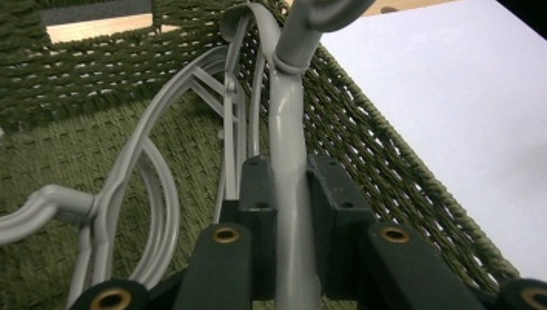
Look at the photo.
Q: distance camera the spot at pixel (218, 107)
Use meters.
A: Approx. 0.319 m
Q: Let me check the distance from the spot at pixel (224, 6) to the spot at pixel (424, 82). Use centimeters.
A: Approx. 29.7 cm
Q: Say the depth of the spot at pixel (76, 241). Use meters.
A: Approx. 0.239 m
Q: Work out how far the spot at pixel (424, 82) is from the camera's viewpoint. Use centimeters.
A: Approx. 46.2 cm
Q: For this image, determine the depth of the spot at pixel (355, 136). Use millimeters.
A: Approx. 246 mm
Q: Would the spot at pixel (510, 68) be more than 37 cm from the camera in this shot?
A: Yes
